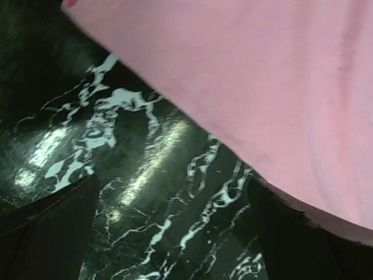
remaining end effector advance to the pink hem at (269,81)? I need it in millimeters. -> Looks like 113 millimeters.
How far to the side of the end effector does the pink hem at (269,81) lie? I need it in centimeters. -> It's 7.9 centimeters right.
